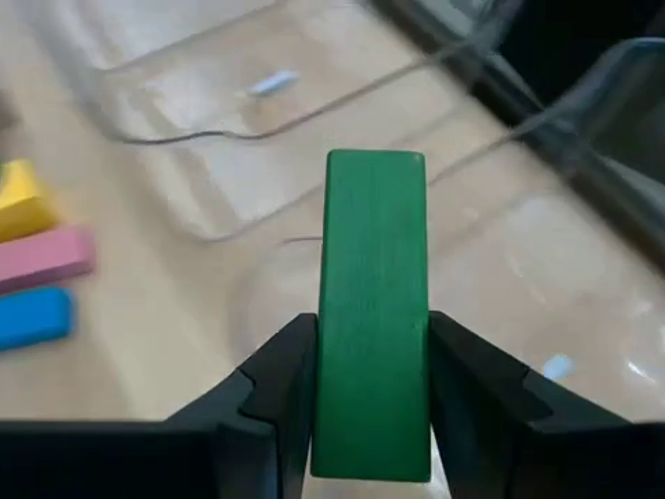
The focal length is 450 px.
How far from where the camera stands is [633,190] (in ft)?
0.931

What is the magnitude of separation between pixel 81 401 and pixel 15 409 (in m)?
0.032

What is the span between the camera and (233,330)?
0.822 feet

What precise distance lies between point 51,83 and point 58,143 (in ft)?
0.184

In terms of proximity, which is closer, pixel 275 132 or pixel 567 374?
pixel 567 374

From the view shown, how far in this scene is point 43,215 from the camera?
0.259m

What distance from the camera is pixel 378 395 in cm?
8.9

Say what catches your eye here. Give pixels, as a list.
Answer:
- clear bin (531, 277)

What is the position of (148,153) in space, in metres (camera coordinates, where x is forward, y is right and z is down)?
(0.297, -0.122, -0.064)

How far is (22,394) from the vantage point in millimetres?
229

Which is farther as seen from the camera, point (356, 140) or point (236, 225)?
point (356, 140)

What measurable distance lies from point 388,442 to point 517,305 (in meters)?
0.205

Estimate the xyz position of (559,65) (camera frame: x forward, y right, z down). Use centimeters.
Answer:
(32.1, 16.1, -13.1)

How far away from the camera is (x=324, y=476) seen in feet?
0.279

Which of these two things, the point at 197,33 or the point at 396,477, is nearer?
the point at 396,477

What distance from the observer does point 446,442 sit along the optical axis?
0.282 ft

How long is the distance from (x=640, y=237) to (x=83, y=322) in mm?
338

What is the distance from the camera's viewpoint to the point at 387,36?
36.0cm
